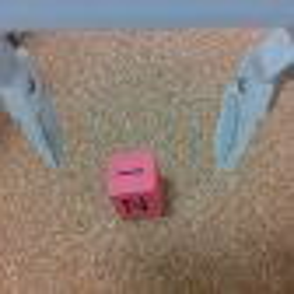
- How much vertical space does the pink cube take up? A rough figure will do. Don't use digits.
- four centimetres
